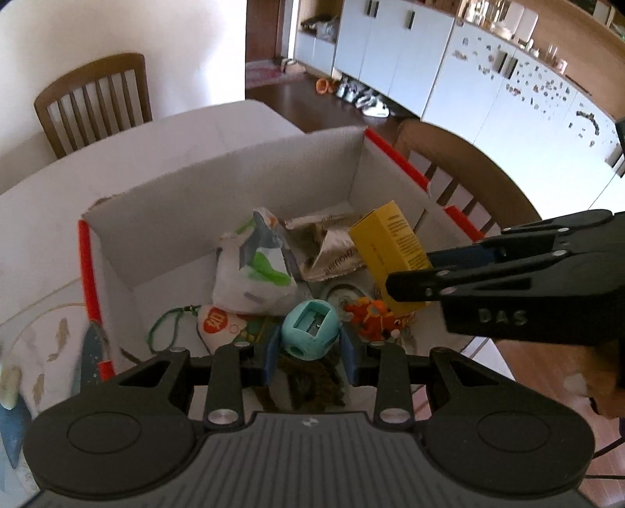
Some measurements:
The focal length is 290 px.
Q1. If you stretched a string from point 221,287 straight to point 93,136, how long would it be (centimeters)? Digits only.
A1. 112.6

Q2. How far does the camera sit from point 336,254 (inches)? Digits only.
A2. 10.1

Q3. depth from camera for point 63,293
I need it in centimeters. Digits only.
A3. 24.0

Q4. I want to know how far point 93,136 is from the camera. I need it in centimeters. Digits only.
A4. 83.4

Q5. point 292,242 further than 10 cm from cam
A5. yes

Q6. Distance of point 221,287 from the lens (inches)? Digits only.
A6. 8.0

